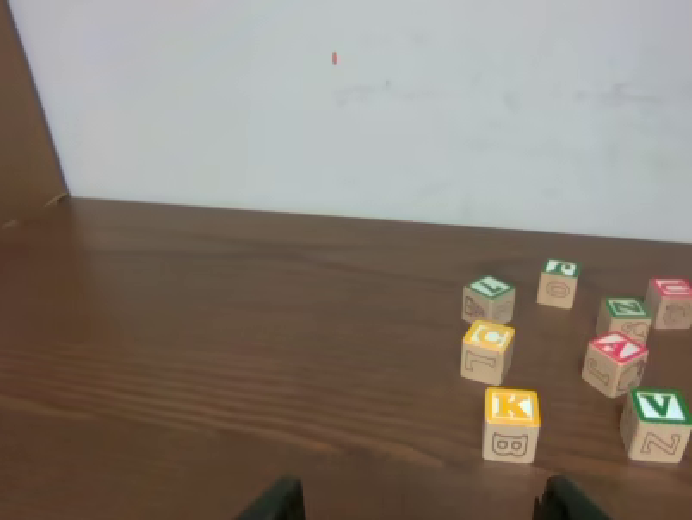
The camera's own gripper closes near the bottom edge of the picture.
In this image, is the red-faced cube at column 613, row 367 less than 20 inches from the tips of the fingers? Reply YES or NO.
YES.

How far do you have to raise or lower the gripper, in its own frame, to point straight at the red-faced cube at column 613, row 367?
Down: 4.7 inches.

